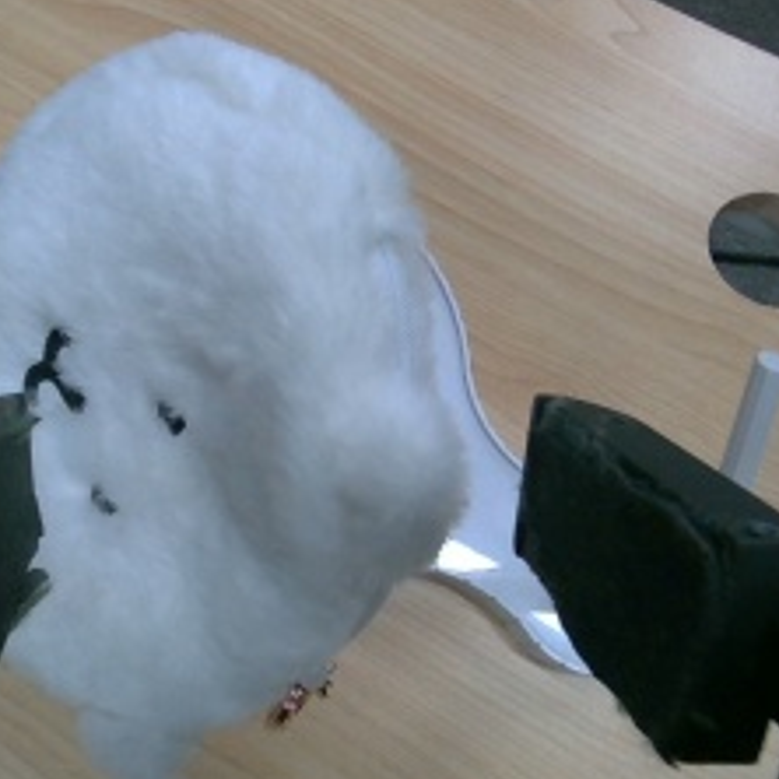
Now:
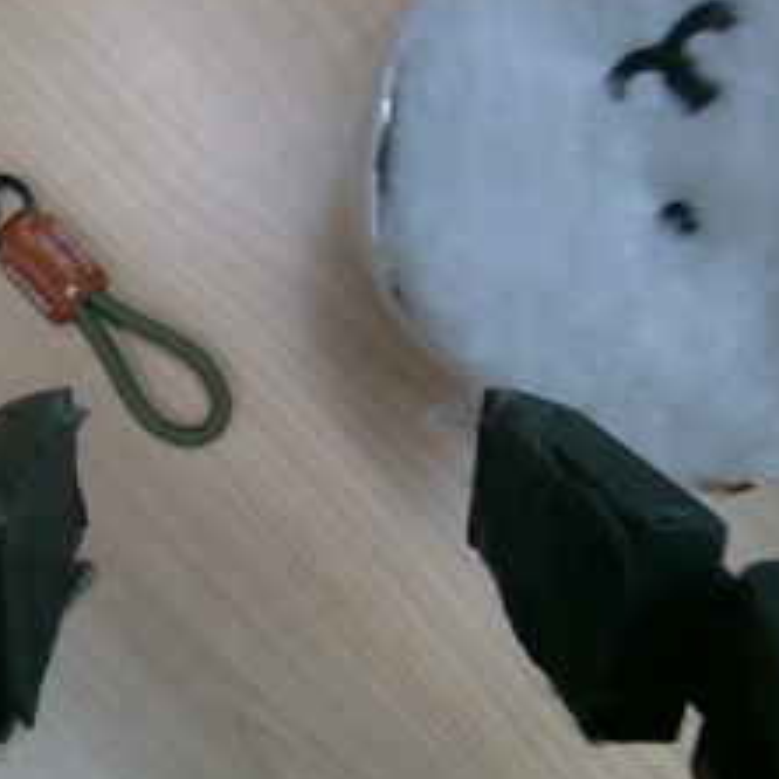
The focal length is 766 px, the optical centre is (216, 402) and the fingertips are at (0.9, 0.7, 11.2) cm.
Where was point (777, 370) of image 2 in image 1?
[193, 623]
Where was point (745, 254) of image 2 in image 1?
[146, 524]
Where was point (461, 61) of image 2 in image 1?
out of view
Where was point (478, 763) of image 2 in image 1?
out of view
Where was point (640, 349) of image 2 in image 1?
[108, 618]
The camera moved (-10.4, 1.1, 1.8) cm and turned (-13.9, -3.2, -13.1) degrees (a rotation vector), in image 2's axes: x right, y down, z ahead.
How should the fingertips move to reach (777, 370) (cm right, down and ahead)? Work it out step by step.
Match in image 1: (193, 623)
Lens distortion: small
Corrected for the turn = (193, 623) rotated by (13.9, 3.2, 13.1) degrees = (209, 427)
Parallax in x = 209 − 777 = -568 px
Pixels from centre = 209 − 216 = -7 px
Depth = (focal length × move right − pixels from centre × move ahead) ÷ parallax = (766 × (-10.4) − (-7) × 1.8) ÷ (-568) = (-7966.4 − (-12.6)) ÷ (-568) = -7953.8 ÷ (-568) = 14.0 cm
Right of the camera = (x − centre x) × depth ÷ focal length = (777 − 216) × 14.0 ÷ 766 = 10.3 cm
Down from the camera = (y − centre y) × depth ÷ focal length = (370 − 402) × 14.0 ÷ 766 = -0.6 cm
From the fingertips = (right, down, depth) − fingertips = (10.3, -0.6, 14.0) − (0.9, 0.7, 11.2) = (9.4, -1.3, 2.8) cm
If I closed now, would that point be between the fingertips? no
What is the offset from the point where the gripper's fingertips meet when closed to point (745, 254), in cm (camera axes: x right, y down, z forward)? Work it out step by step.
Match in image 1: (146, 524)
Lens distortion: small
Corrected for the turn = (146, 524) rotated by (13.9, 3.2, 13.1) degrees = (185, 324)
Parallax in x = 185 − 745 = -560 px
Pixels from centre = 185 − 216 = -31 px
Depth = (focal length × move right − pixels from centre × move ahead) ÷ parallax = (766 × (-10.4) − (-31) × 1.8) ÷ (-560) = (-7966.4 − (-55.8)) ÷ (-560) = -7910.6 ÷ (-560) = 14.1 cm
Right of the camera ≈ 9.9 cm
Down from the camera ≈ -2.8 cm
From the fingertips = (right, down, depth) − fingertips = (9.9, -2.8, 14.1) − (0.9, 0.7, 11.2) = (9.0, -3.5, 2.9) cm
If I closed now, would that point be between the fingertips? no
